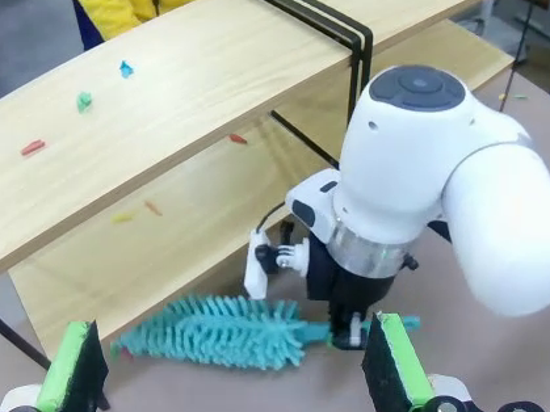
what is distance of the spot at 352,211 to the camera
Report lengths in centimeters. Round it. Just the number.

39

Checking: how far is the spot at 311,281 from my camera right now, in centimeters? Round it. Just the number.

46

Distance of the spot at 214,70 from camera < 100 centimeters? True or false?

True.

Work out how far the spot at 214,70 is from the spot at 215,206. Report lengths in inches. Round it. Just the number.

7

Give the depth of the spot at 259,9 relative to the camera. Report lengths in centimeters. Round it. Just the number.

48

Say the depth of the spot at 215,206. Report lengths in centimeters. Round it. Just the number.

56

